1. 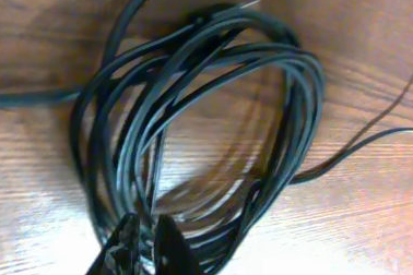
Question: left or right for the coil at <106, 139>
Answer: left

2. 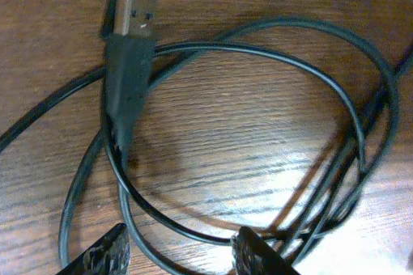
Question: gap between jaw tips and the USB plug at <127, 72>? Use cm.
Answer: about 6.1 cm

